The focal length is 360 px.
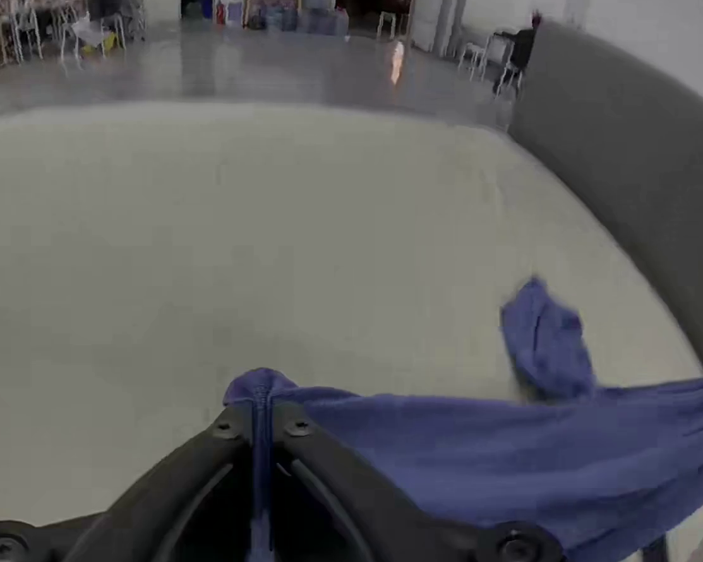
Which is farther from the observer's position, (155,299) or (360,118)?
(360,118)

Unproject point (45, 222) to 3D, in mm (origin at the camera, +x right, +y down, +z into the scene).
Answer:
(-561, -101, 490)

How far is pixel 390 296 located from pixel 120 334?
40.7 cm

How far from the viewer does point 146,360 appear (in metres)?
0.397

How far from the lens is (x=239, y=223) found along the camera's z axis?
0.617m

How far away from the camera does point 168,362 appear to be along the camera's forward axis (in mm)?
405

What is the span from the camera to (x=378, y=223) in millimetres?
714

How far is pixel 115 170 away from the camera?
64.7 centimetres

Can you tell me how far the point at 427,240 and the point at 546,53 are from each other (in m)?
1.052

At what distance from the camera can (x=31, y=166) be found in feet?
1.927

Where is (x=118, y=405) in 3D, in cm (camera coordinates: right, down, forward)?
(-26.2, 15.6, 34.5)

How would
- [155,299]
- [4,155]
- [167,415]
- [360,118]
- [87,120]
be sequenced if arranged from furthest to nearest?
1. [360,118]
2. [87,120]
3. [4,155]
4. [155,299]
5. [167,415]

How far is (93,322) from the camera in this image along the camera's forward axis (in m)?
0.403

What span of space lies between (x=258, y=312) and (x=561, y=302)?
60.1 centimetres

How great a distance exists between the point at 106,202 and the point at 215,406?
0.472m

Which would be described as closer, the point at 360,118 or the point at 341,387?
the point at 341,387

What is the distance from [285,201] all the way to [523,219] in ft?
2.003

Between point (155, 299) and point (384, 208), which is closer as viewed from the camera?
point (155, 299)

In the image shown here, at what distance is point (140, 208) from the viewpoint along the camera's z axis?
583 mm

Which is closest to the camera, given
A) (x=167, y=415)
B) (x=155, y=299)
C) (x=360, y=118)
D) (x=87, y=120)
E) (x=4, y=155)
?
(x=167, y=415)

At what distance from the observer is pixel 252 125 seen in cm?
91.9

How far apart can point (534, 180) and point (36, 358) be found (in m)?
1.336

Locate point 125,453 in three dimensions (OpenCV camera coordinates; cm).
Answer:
(-23.3, 20.1, 31.3)
